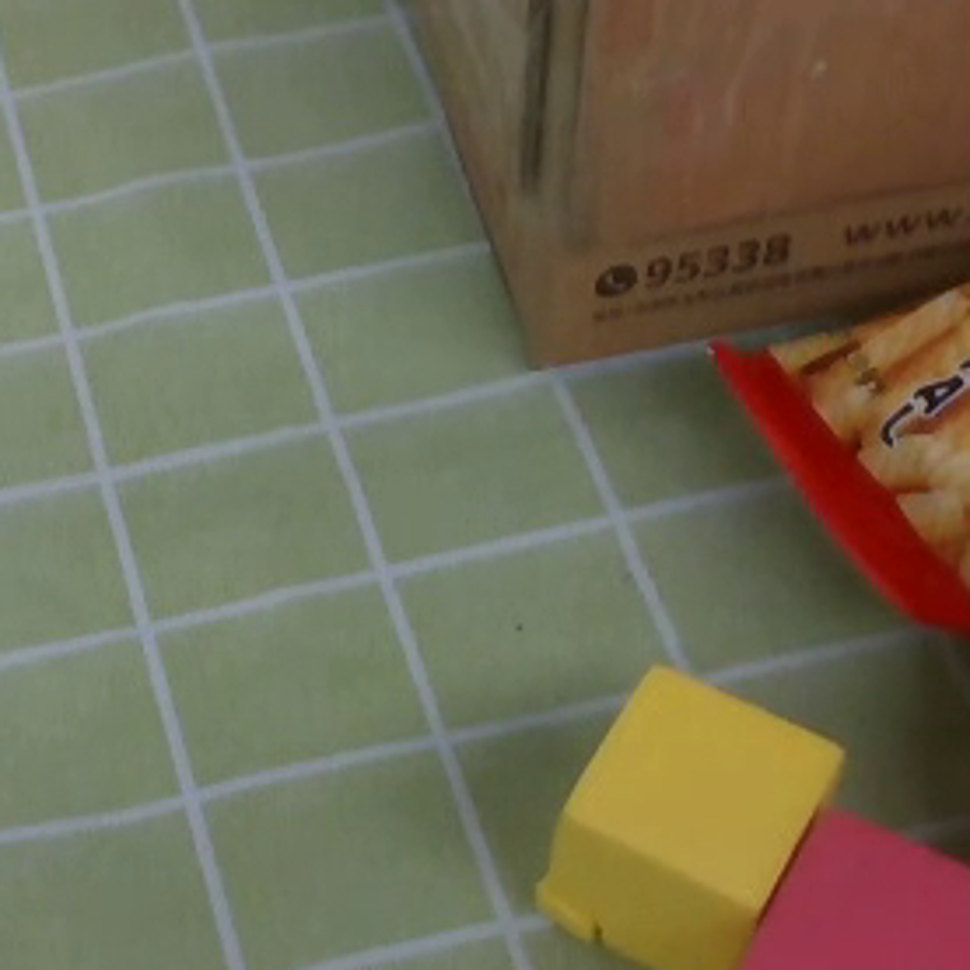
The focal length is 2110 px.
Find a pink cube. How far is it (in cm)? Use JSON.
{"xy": [880, 933], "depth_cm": 32.6}
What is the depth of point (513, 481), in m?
0.429
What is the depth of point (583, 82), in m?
0.372
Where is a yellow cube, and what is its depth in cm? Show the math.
Position in the image: (698, 793)
Opposite edges: (624, 949), (746, 705)
Apparent size = sqrt((746 - 624)^2 + (949 - 705)^2) = 273 px
Actual size ≈ 4.7 cm
Distance from the camera = focal length * actual size / apparent size = 2110 * 4.7 / 273 = 36.3 cm
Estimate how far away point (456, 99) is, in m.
0.463
